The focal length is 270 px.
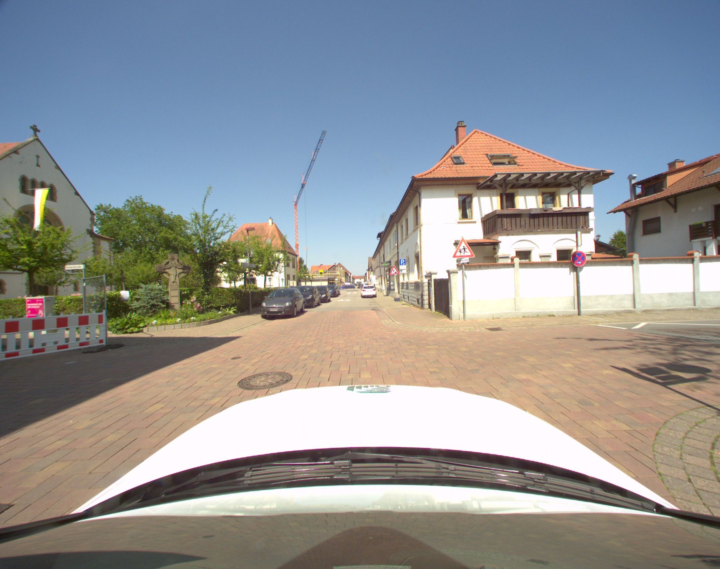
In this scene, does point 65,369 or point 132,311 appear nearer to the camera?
point 65,369

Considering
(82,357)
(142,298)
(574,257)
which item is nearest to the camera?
(82,357)

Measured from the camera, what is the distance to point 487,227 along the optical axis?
1385cm

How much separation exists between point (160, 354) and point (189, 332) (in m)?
3.39

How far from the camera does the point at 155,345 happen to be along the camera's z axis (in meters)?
7.94

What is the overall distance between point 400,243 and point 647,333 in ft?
52.0

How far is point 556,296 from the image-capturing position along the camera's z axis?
33.3 feet

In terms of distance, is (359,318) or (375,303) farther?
(375,303)

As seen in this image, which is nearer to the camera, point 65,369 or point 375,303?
point 65,369

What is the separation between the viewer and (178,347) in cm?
746

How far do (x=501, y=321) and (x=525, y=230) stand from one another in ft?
18.6

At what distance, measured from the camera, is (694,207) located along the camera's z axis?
1858 centimetres

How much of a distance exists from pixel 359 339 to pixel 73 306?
10881 mm

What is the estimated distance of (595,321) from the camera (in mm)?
8883

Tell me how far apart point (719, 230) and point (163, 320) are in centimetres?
3084

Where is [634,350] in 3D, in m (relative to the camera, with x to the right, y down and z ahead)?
(5.24, 1.29, 5.24)

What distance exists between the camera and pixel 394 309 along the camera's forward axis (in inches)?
635

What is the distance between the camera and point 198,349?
704 cm

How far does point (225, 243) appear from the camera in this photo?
12541 mm

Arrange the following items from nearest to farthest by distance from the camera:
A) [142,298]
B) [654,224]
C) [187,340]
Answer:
[187,340] → [142,298] → [654,224]

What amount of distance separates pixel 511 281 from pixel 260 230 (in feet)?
162

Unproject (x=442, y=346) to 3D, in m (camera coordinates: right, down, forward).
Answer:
(1.76, 1.42, 6.09)

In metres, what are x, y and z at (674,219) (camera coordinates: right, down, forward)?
(22.69, -4.59, 19.78)
